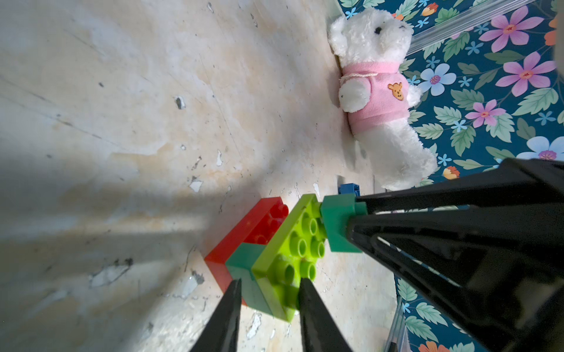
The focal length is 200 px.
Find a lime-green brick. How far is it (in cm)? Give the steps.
Position in the image: (292, 252)
Opposite edges: (267, 302), (320, 206)
Size in the image = sqrt((320 - 267)**2 + (302 - 206)**2) = 110 px
Real size ~ 5.2 cm
Distance from the camera = focal length * real size / size in the image = 200 * 5.2 / 110 = 9.5 cm
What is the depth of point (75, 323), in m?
0.070
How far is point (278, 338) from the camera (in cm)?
15.1
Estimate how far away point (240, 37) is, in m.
0.158
